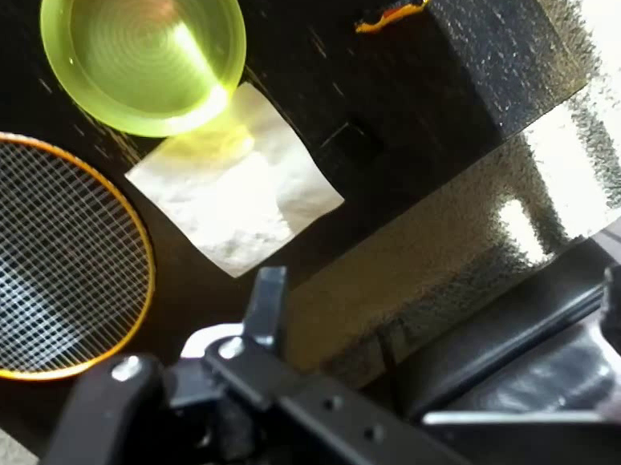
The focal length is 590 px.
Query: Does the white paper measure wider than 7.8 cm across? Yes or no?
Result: Yes.
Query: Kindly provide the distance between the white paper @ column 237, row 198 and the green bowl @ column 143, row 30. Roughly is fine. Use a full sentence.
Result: The straight-line distance between the white paper and the green bowl is 19 cm.
